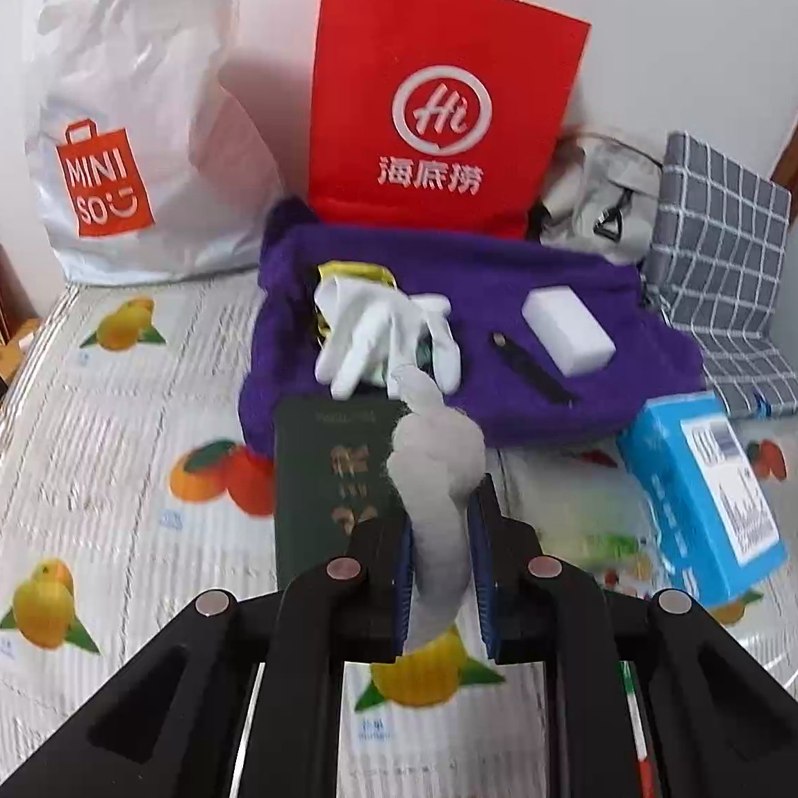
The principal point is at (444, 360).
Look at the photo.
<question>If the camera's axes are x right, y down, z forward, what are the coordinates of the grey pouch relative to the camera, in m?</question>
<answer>(0.184, -0.201, 0.413)</answer>
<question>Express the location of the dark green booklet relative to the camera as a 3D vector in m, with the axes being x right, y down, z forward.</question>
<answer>(-0.050, 0.053, 0.198)</answer>
